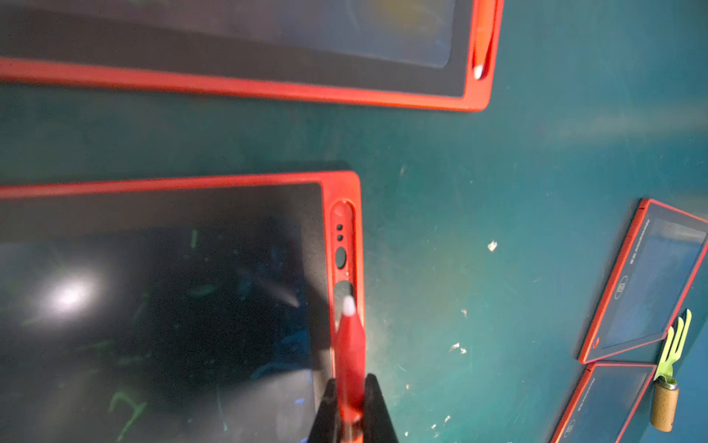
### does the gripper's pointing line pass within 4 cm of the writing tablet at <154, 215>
nope

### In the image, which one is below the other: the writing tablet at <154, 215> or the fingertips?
the fingertips

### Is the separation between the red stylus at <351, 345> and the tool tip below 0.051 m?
yep

